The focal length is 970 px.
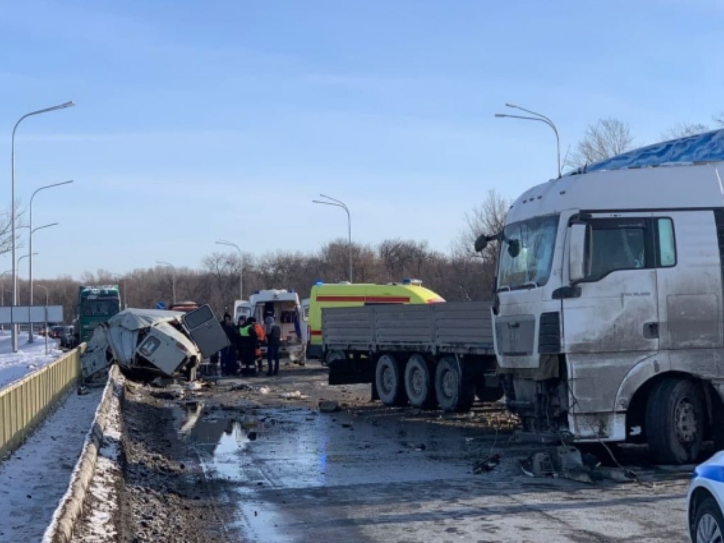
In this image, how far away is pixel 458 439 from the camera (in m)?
14.4

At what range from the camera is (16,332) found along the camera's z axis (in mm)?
40637

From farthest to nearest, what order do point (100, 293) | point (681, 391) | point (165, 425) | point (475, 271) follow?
1. point (475, 271)
2. point (100, 293)
3. point (165, 425)
4. point (681, 391)

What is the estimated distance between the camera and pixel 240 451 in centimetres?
1351

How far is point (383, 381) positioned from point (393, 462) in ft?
24.9

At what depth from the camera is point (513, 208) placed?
12.6 meters

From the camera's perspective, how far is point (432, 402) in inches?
711

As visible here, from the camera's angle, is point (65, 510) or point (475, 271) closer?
point (65, 510)

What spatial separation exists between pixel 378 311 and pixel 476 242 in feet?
21.2

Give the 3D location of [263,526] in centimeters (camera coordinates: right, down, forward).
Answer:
(-87, 226, 857)

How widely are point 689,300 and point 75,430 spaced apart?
963cm

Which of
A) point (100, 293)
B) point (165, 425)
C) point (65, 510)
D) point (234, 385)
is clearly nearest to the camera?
point (65, 510)

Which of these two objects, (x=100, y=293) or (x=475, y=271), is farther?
(x=475, y=271)

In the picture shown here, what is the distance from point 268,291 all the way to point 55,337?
4355cm

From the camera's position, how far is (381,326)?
19179 mm

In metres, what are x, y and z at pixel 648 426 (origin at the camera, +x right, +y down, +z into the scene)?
(3.25, 1.75, 11.04)

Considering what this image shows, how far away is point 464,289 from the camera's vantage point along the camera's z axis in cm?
5916

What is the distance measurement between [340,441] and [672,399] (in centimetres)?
519

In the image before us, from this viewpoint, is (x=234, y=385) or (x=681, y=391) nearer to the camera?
(x=681, y=391)

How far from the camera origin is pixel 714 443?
11.3 metres

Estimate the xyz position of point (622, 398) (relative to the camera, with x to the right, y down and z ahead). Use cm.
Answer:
(291, 142, 1089)

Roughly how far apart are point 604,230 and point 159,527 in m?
5.91

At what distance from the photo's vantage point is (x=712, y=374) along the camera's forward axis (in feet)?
36.3
